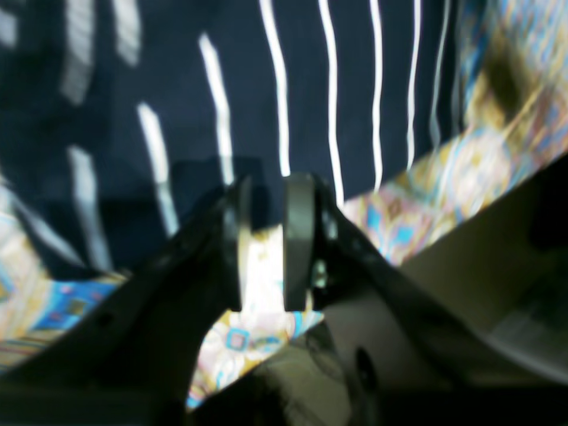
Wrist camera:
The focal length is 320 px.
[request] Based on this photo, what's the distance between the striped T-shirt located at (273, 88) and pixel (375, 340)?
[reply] 15.5 centimetres
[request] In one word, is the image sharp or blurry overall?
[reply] Blurry
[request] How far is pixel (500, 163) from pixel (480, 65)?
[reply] 8.5 centimetres
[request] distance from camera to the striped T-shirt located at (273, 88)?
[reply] 18.7 centimetres
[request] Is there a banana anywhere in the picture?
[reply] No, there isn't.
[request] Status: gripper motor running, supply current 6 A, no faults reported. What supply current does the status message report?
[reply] 6 A
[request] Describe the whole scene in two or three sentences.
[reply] A dark fabric item with thin white stripes lies on a surface with a colourful pattern on a pale background. Dark gripper fingers reach in from the bottom of the view. The area at the lower right is dim and brownish.
